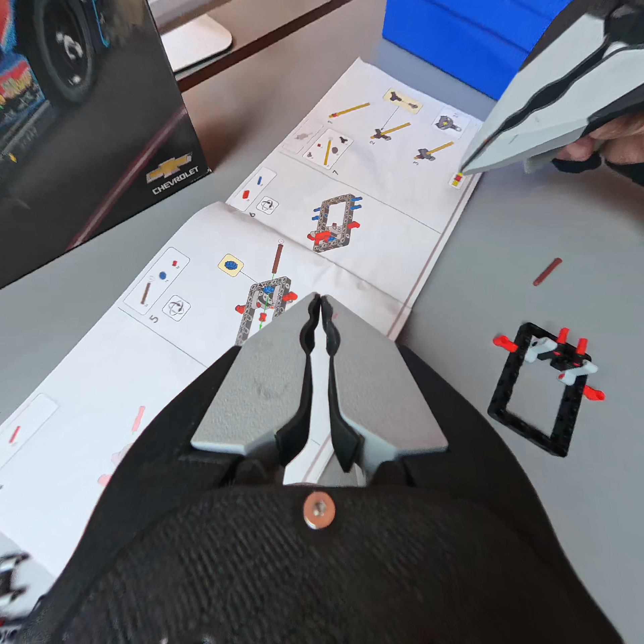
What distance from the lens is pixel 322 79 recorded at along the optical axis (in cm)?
32.3

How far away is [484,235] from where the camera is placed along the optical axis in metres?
0.261

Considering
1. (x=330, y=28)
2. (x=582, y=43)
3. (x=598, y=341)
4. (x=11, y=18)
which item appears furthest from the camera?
(x=330, y=28)

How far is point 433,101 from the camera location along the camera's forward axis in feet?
1.043

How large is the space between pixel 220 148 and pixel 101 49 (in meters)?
0.121

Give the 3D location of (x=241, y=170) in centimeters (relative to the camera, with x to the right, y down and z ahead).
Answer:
(-7.9, -14.9, 26.6)

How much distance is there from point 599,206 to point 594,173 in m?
0.049

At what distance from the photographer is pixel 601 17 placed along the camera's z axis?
159 mm

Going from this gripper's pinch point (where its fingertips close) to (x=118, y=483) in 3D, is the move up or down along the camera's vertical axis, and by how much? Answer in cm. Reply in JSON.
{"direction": "down", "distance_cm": 4.9}

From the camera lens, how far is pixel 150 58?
174mm

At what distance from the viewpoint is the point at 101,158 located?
0.194 m

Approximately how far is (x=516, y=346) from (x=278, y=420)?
0.223 metres

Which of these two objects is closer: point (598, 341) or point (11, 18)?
point (11, 18)

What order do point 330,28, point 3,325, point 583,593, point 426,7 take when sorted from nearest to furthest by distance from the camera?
point 583,593
point 3,325
point 426,7
point 330,28

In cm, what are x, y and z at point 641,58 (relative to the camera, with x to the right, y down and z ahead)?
(17.4, -14.4, 14.7)

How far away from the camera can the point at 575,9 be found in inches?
6.51

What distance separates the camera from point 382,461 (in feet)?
0.214

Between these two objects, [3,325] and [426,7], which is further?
[426,7]

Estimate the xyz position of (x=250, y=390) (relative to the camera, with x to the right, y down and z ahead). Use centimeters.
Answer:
(-2.1, 2.0, 7.9)

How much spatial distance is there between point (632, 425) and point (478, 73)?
1.314 feet

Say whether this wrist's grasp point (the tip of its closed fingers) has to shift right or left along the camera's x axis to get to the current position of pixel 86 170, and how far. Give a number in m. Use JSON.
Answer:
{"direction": "left", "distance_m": 0.168}

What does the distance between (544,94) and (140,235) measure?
0.312 metres

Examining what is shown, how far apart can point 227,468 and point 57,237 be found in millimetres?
256

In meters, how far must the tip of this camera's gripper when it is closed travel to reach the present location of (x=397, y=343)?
0.096

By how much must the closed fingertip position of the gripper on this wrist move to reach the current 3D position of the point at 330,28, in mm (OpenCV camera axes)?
(11, -377, 209)

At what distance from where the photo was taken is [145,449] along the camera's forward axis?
64 millimetres

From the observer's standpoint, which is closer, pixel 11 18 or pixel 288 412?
pixel 288 412
